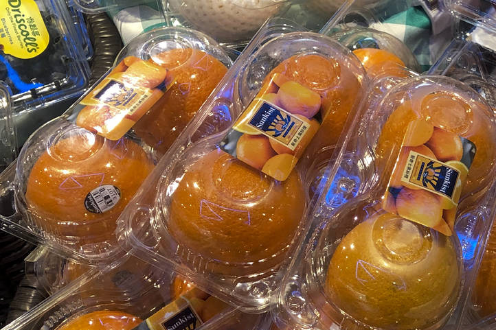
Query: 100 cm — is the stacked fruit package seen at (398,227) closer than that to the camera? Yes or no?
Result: yes
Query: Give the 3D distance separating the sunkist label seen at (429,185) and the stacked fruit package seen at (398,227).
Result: approx. 3.3 cm
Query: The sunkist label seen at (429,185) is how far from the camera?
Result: approx. 56.7 cm
